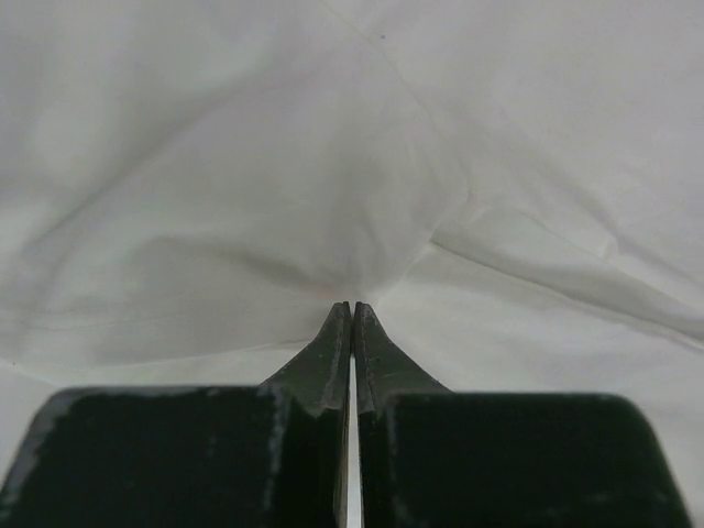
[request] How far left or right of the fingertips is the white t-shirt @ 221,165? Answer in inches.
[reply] left: 1.9 inches
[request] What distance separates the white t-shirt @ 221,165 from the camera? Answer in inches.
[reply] ~6.0 inches
